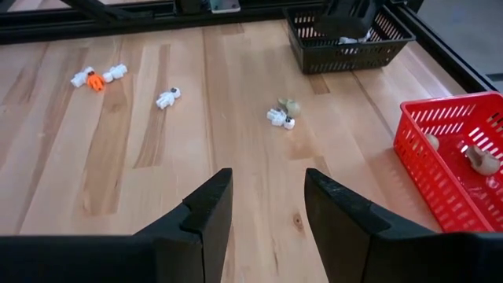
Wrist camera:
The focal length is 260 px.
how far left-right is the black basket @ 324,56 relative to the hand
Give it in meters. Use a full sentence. Compared with the fingertips, the black basket @ 324,56 sits off to the side by 0.09 metres right.
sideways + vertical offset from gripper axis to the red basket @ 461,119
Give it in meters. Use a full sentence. Aligning the claw with the red basket @ 461,119 in the tool frame takes 0.22 metres right and 0.02 metres down.
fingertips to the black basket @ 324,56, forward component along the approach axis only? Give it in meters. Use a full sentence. To be level with the black basket @ 324,56, the gripper must still advance 0.26 metres.
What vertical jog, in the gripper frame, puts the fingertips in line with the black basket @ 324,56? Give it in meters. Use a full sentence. The TCP, moving up or down in the tool frame to center on the black basket @ 324,56, needs to go 0.04 metres up.
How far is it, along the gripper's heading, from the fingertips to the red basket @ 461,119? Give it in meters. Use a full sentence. To be level with the red basket @ 461,119, the gripper must still advance 0.18 metres.
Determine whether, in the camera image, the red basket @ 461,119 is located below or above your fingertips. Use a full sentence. In the camera image, the red basket @ 461,119 is above the fingertips.
